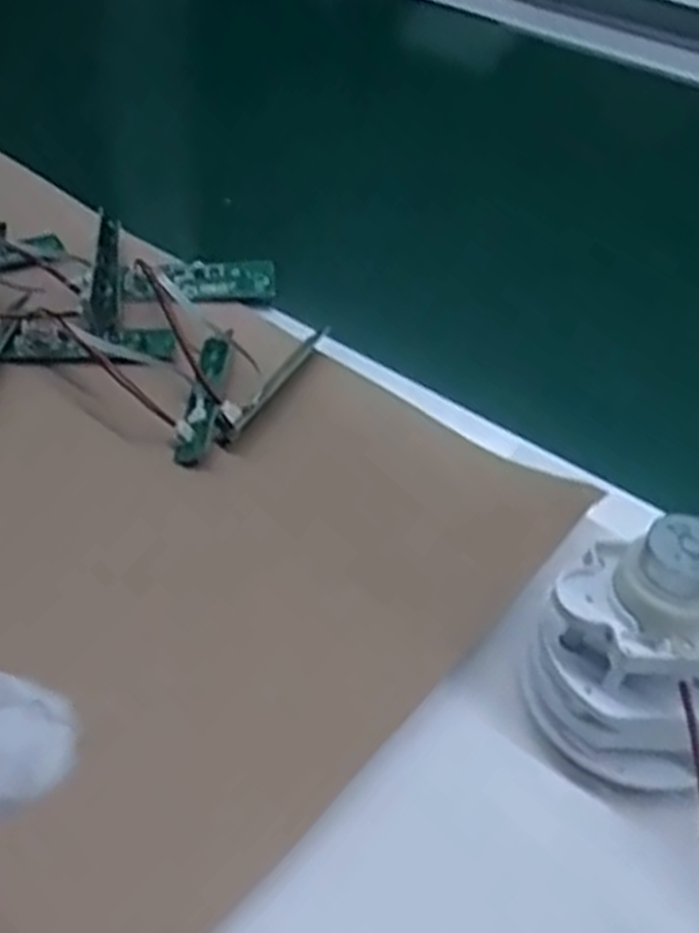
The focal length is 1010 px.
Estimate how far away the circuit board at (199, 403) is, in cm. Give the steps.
Edge pixels: (223, 335), (187, 467)
True size ≈ 6.2 cm
Size in pixels = √((223 − 187)² + (467 − 335)²) = 137 px
Depth = focal length × true size ÷ size in pixels = 1010 × 6.2 ÷ 137 = 45.7 cm
